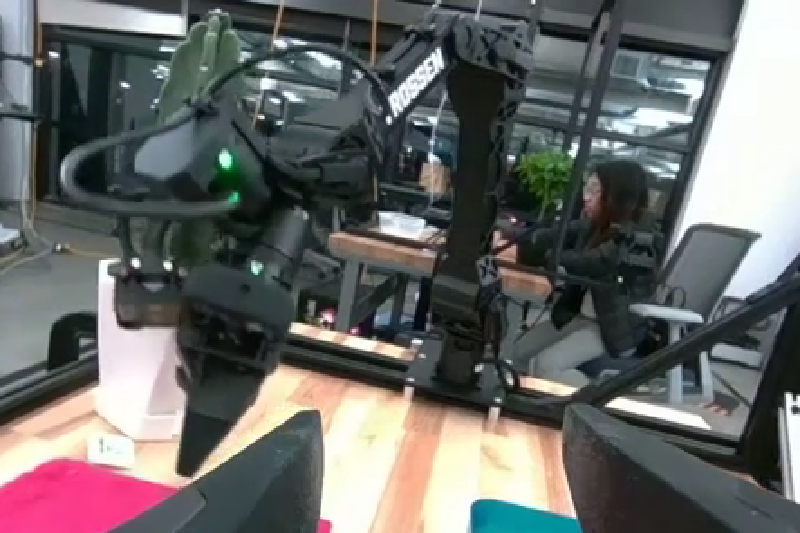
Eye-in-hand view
Alignment to the red cloth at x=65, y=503, two components please: lateral and vertical. Answer in a sentence.
Aligning the claw with the red cloth in the end effector's frame takes 23.8 cm to the left and 19.9 cm down.
Along the tool's pointing axis, how far past the tip is the red cloth? Answer in a sentence.
The forward distance from the fingertips along the gripper's pointing direction to the red cloth is 24.6 cm.
